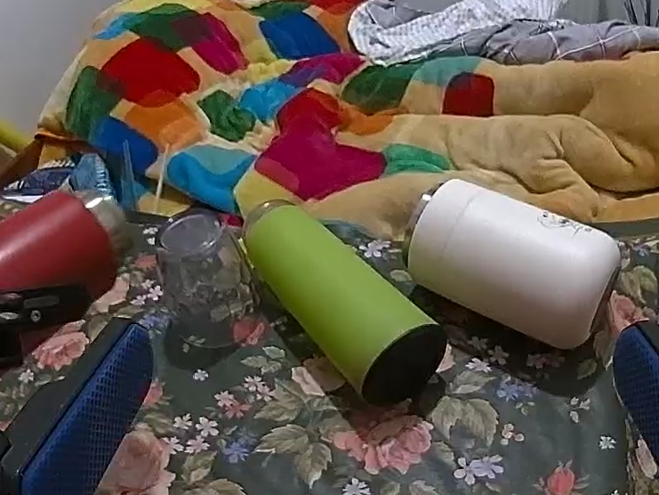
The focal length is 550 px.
Suppose the green cup is to be moved into the white bottle seen at (x=530, y=268)'s column of the photo. Is the needed shift toward the left? Answer: no
Does moving the green cup leftward, as the camera sees it, eat into the gap between it and the white bottle seen at (x=530, y=268)? Answer: no
